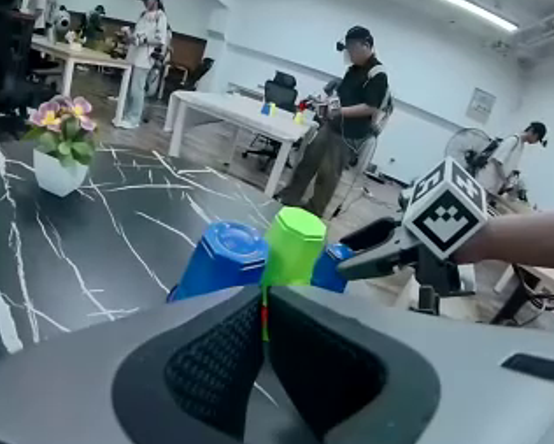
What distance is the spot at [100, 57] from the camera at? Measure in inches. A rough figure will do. The spot at [100, 57] sits about 72 inches away.
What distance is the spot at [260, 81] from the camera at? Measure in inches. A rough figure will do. The spot at [260, 81] sits about 166 inches away.
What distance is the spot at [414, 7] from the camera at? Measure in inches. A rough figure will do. The spot at [414, 7] sits about 126 inches away.
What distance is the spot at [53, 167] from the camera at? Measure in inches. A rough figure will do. The spot at [53, 167] sits about 12 inches away.
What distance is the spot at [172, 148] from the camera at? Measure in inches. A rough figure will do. The spot at [172, 148] sits about 64 inches away.
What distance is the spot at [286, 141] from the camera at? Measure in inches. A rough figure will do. The spot at [286, 141] sits about 56 inches away.
